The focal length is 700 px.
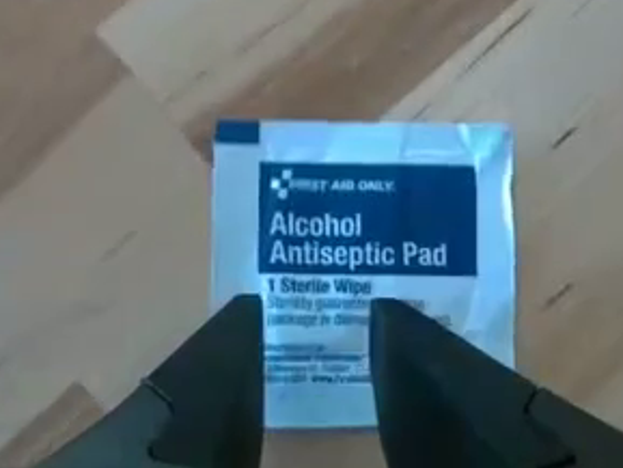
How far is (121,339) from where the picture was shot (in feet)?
0.383

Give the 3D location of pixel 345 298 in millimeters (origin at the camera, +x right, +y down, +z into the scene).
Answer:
(6, 11, 118)

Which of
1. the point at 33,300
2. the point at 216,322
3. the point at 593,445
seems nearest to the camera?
the point at 593,445

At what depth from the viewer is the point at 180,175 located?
119 mm

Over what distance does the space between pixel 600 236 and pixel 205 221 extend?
71 mm

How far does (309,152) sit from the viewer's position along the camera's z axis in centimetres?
12.0

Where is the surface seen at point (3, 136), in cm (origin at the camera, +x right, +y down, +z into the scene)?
(-5.3, -1.7, 11.5)

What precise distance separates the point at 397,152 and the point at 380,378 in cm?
4.2

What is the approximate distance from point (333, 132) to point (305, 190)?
11 mm

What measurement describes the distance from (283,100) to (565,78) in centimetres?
5.2

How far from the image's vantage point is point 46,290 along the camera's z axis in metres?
0.115

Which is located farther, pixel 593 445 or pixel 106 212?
pixel 106 212

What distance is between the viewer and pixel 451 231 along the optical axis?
0.122 meters

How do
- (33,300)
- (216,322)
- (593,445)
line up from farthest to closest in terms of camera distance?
(33,300) > (216,322) > (593,445)

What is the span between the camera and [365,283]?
11.9 cm

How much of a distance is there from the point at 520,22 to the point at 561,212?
0.035 meters

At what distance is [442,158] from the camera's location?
0.123 meters

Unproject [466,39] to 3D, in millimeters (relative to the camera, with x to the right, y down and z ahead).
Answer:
(28, -35, 127)

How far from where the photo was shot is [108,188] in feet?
0.385

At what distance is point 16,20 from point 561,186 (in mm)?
101

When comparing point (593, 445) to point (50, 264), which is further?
point (50, 264)

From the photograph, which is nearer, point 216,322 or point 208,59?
point 216,322

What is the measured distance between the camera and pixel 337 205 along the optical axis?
0.120 m
